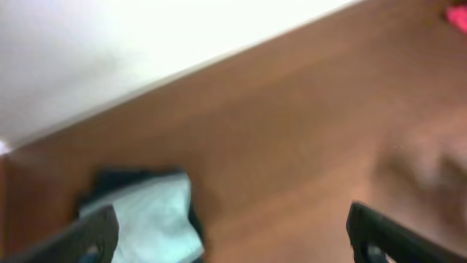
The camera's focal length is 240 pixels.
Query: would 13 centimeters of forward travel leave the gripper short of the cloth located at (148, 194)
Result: yes
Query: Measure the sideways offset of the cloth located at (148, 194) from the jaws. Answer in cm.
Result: 16.5 centimeters left
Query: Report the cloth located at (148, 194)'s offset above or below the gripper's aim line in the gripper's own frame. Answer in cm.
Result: 23.6 centimeters down
